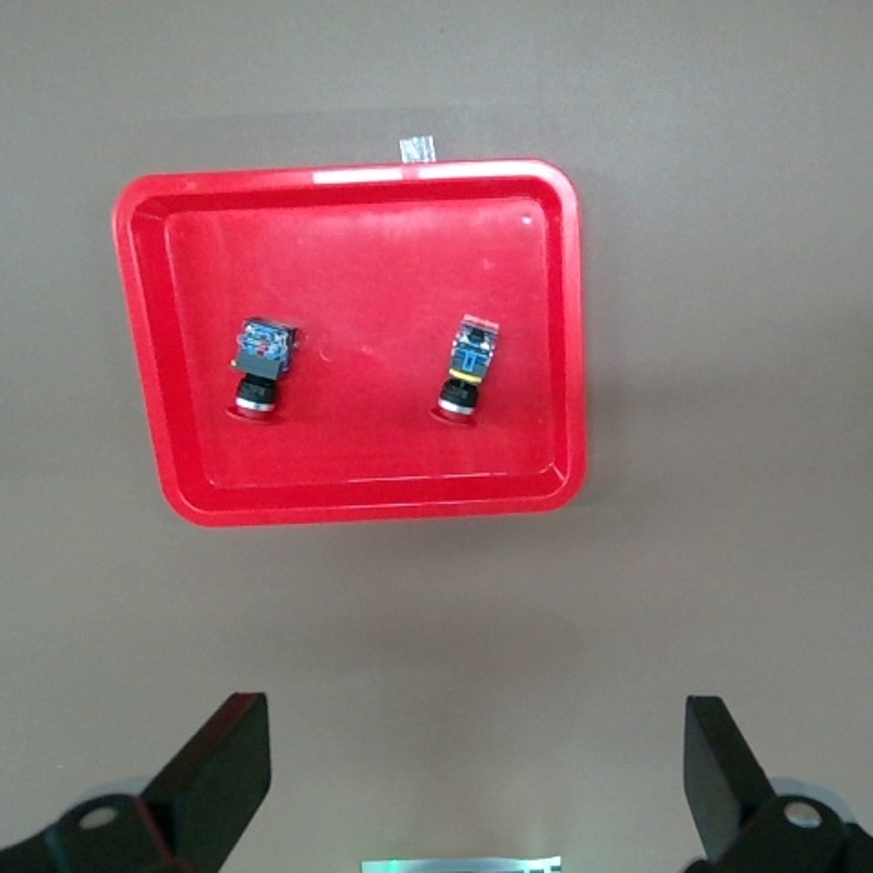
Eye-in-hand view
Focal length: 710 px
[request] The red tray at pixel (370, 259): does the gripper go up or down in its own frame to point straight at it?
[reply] Up.
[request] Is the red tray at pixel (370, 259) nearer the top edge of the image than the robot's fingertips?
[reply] Yes.
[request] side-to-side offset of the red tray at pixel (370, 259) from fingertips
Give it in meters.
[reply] Left 0.107 m.
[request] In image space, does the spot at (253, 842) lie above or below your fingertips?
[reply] Below.
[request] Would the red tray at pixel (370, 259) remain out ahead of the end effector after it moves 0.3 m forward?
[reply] Yes.
